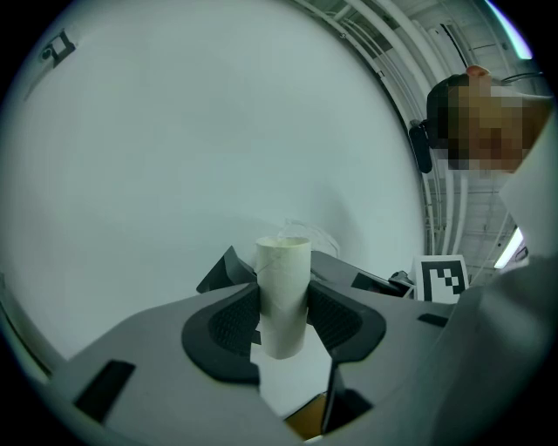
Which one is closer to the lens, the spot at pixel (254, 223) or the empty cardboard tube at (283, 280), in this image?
empty cardboard tube at (283, 280)

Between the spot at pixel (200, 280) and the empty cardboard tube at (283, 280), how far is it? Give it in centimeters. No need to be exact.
17

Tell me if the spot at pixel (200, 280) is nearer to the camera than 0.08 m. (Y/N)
N

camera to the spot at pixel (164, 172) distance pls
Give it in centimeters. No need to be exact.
15

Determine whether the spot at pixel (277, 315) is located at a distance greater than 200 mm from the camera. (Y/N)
N

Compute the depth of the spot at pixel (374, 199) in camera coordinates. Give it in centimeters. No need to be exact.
41

